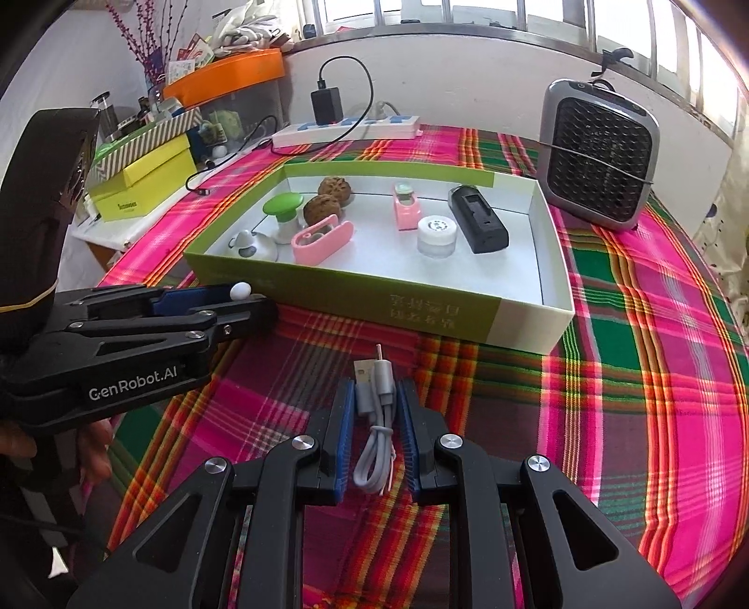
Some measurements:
the glossy pink clip-like gadget at (313, 246) z distance from camera: 18 cm.
distance from camera to the white ribbed bottle cap at (435, 229): 18 cm.
